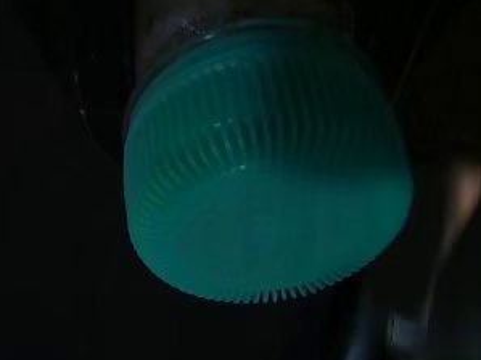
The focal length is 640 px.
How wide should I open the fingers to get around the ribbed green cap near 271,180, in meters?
Probably around 0.03 meters.
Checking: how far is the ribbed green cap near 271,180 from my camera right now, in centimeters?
6 centimeters or so.
